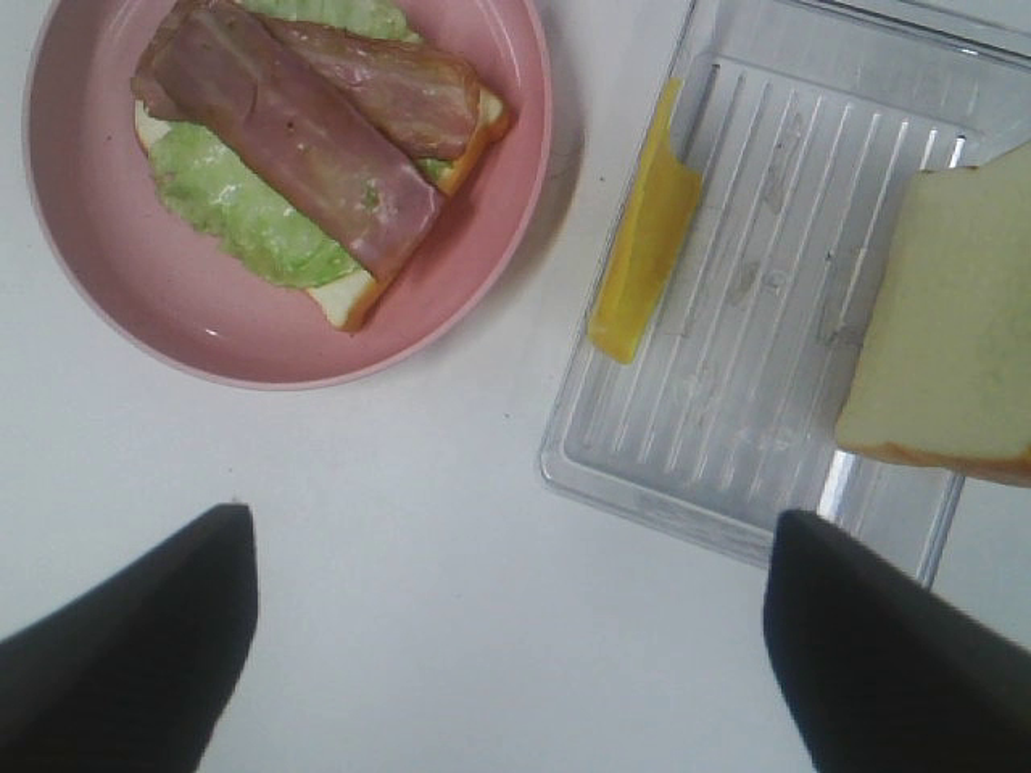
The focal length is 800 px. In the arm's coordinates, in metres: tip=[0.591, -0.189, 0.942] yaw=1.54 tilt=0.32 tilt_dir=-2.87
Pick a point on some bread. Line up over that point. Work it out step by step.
Bread: pixel (939, 395)
Where the gripper would land: (553, 405)
Offset right in the image ~ 0.120 m
Offset up in the image ~ 0.013 m
Image right, in the arm's axes = (cos(yaw), sin(yaw)) = (cos(1.54), sin(1.54)) = (0.031, 1.000)
Image up, in the arm's axes = (-sin(yaw), cos(yaw)) = (-1.000, 0.031)
Move = offset right * image right + offset up * image up = 0.120 * (0.031, 1.000) + 0.013 * (-1.000, 0.031) = (-0.009, 0.120) m
New position = tip + move = (0.591, -0.189) + (-0.009, 0.120) = (0.582, -0.069) m
Distance to move = sqrt((-0.009)**2 + 0.120**2) = 0.120 m
Lined up before moving (within 0.02 m)? 0.120 >= 0.02, so no
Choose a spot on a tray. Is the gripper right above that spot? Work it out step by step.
Tray: pixel (814, 103)
Where the gripper would land: (553, 405)
Offset right in the image ~ 0.100 m
Offset up in the image ~ 0.119 m
Image right, in the arm's axes = (cos(yaw), sin(yaw)) = (cos(1.54), sin(1.54)) = (0.031, 1.000)
Image up, in the arm's axes = (-sin(yaw), cos(yaw)) = (-1.000, 0.031)
Move = offset right * image right + offset up * image up = 0.100 * (0.031, 1.000) + 0.119 * (-1.000, 0.031) = (-0.116, 0.104) m
New position = tip + move = (0.591, -0.189) + (-0.116, 0.104) = (0.475, -0.085) m
Distance to move = sqrt((-0.116)**2 + 0.104**2) = 0.156 m
Lined up (within 0.02 m)? 0.156 >= 0.02, so no
